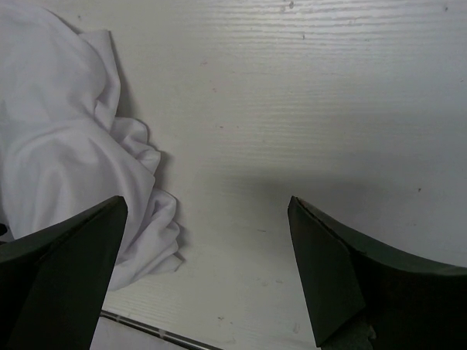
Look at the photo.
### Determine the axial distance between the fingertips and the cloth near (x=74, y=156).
About 3.2 in

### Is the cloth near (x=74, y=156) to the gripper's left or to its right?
Left

